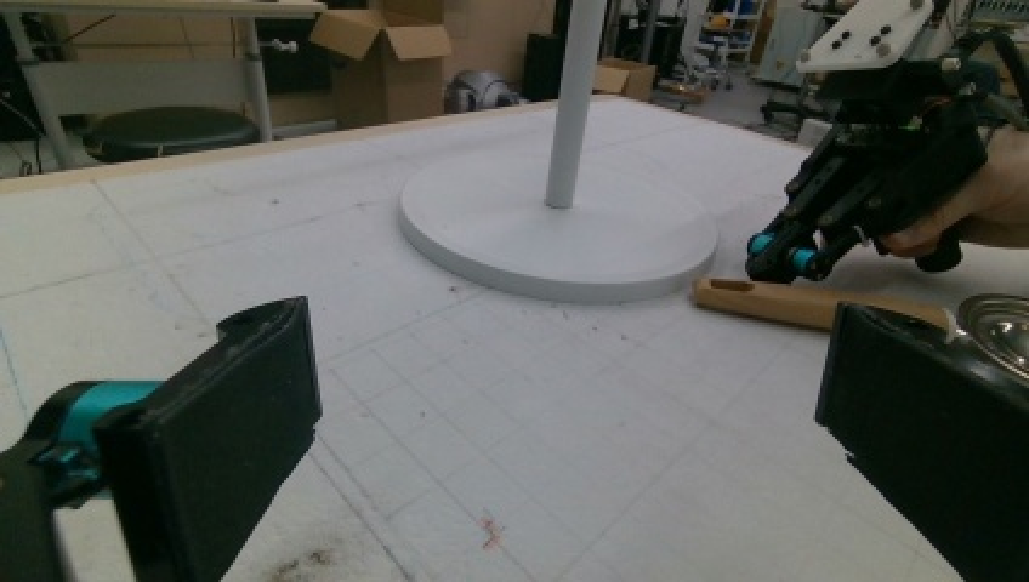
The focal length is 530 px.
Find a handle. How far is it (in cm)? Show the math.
Pixel: (789, 301)
Edge pixels: (818, 328), (822, 289)
Span in the image = sqrt((822 - 818)^2 + (328 - 289)^2) = 39 px
Real span: about 2.1 cm
Distance from the camera = focal length * real span / span in the image = 530 * 2.1 / 39 = 28.5 cm
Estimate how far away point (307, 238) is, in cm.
31.1
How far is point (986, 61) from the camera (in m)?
0.254
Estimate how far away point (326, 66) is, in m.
2.378
